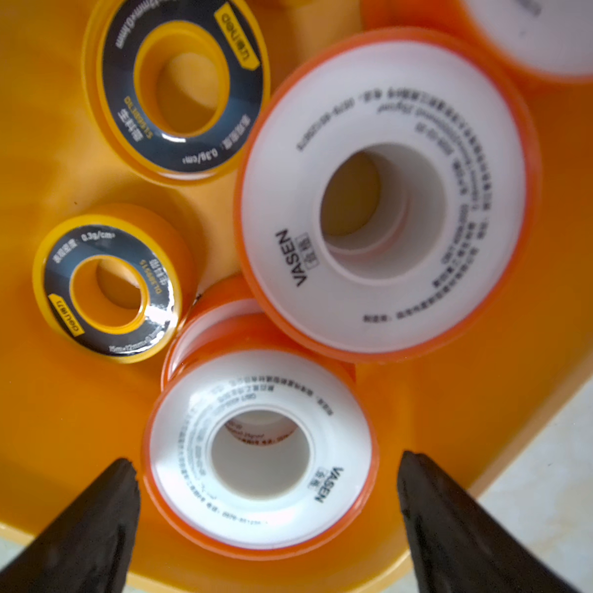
depth of the orange-rimmed spool at (341, 441) (centimeters): 10.3
claw alignment to the orange-rimmed spool at (341, 441) (centimeters): 2.1 to the right, 0.2 up
